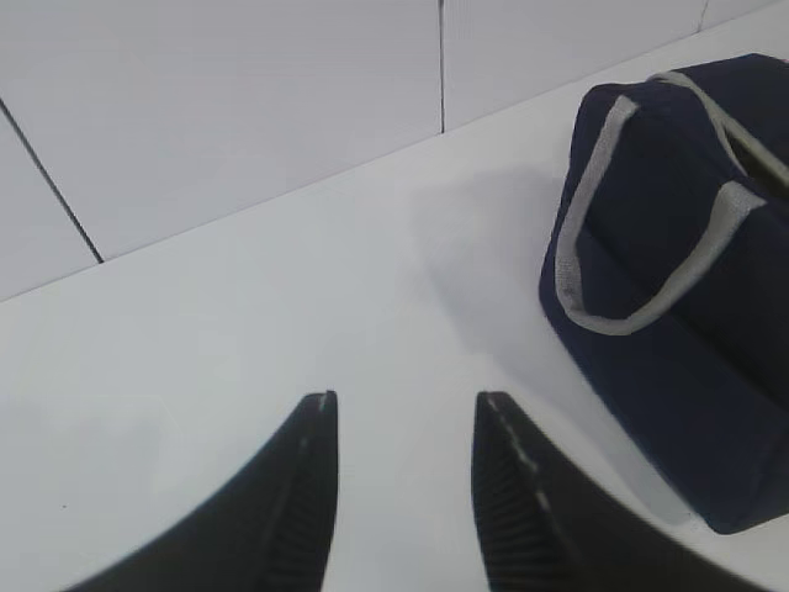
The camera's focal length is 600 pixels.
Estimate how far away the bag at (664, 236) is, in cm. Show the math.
True size ≈ 25.4 cm
Opposite edges: (664, 74), (664, 474)
Size in pixels = 474 − 74 = 400 px
Depth = focal length × true size / size in pixels = 600 × 25.4 / 400 = 38.1 cm
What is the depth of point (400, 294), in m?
0.552
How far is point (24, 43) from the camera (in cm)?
44.7
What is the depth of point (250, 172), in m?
0.616
